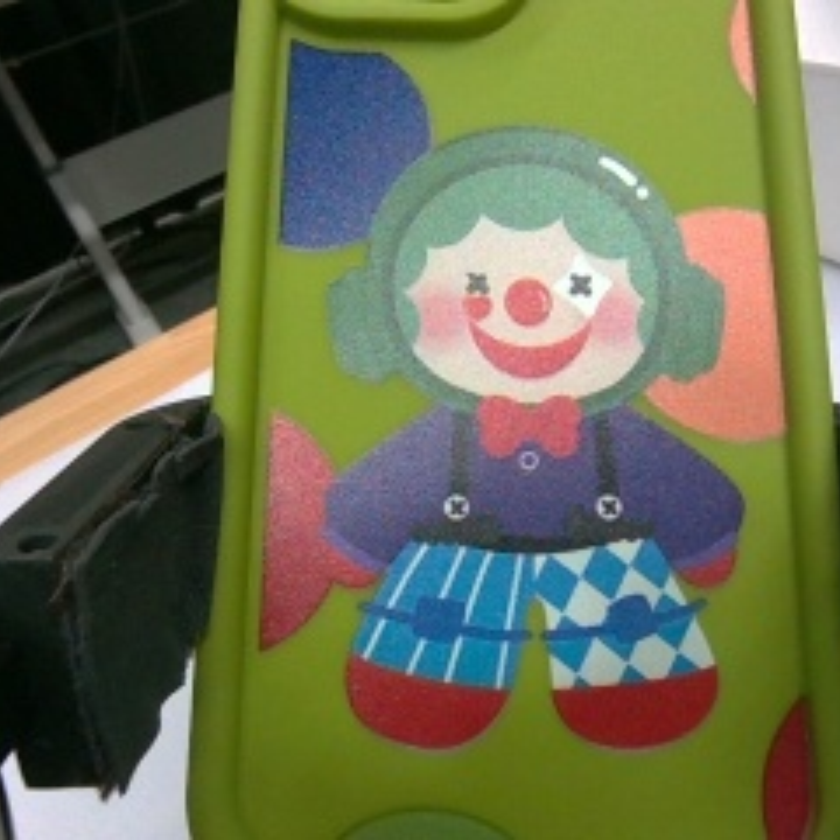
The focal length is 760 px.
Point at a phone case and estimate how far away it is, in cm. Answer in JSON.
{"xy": [523, 652], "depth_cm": 7.9}
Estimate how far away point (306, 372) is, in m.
0.09
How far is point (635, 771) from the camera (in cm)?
7.7
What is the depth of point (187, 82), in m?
1.77
